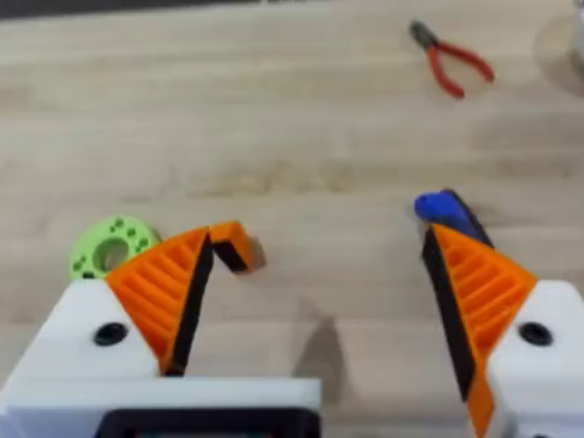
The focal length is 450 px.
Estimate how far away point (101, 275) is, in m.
0.437
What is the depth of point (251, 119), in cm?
53.0
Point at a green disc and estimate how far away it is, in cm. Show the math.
Pixel: (121, 236)
Opposite edges: (70, 268), (143, 223)
Span in the image = √((143 − 70)² + (268 − 223)²) = 86 px
Actual span ≈ 8.3 cm
Depth = focal length × actual span ÷ span in the image = 450 × 8.3 ÷ 86 = 43.4 cm
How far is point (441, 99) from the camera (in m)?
0.516
